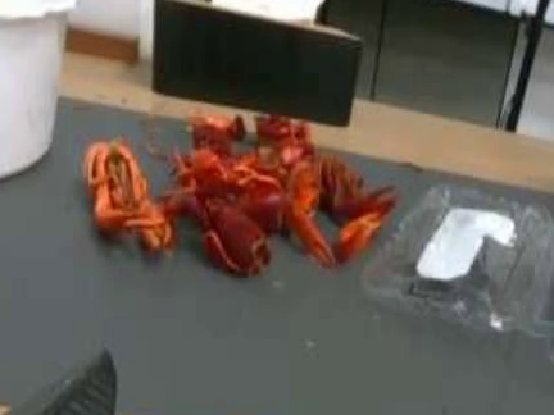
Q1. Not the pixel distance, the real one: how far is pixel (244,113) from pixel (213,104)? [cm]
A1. 3.5 centimetres.

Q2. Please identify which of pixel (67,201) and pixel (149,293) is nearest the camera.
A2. Pixel (149,293).

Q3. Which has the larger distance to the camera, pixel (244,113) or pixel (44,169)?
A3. Pixel (244,113).

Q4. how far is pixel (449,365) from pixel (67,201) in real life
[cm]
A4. 26.1 centimetres.

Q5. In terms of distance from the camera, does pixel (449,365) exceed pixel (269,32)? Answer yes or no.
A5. No.

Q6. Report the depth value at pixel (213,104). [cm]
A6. 71.8 centimetres.

